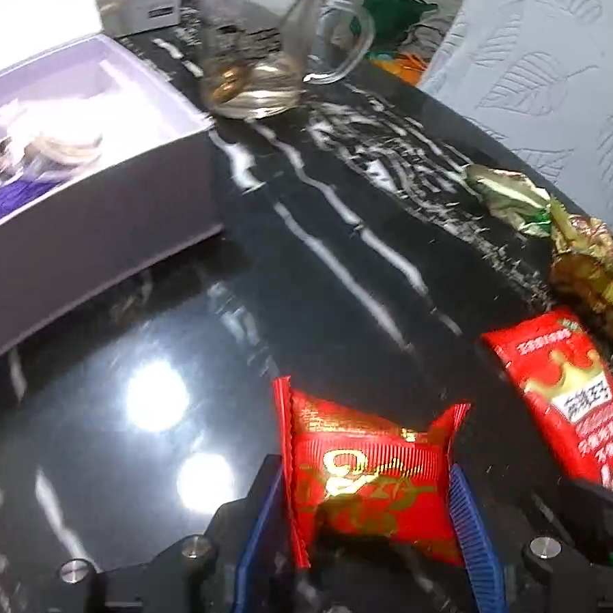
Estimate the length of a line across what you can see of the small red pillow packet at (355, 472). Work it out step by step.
Actual span ≈ 4.4 cm
Edges: (283, 472), (448, 472)
Span in pixels = 448 - 283 = 165 px
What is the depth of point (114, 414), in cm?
13.5
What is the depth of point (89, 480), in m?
0.121
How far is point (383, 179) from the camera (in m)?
0.236
